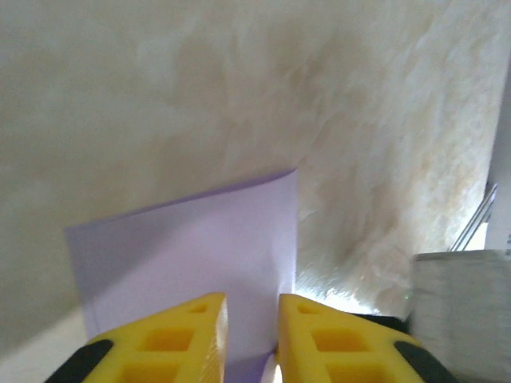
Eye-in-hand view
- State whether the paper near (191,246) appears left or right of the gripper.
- The answer is left.
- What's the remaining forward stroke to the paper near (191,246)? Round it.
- 3 centimeters.
